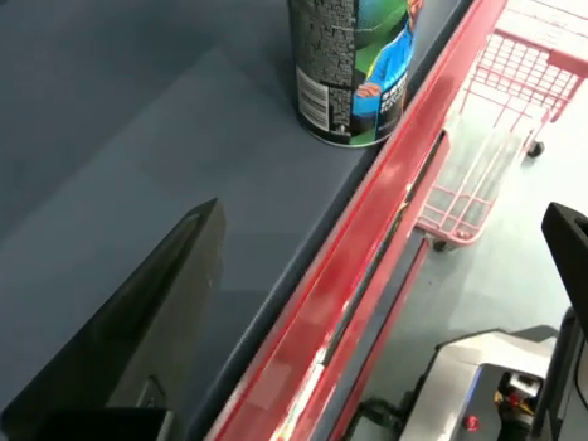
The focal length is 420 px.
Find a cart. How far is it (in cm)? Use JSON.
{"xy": [537, 61], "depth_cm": 69.3}
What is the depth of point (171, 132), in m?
0.25
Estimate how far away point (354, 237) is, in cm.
23.2
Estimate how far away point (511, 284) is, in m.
1.25
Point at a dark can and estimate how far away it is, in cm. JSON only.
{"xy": [351, 33], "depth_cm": 19.3}
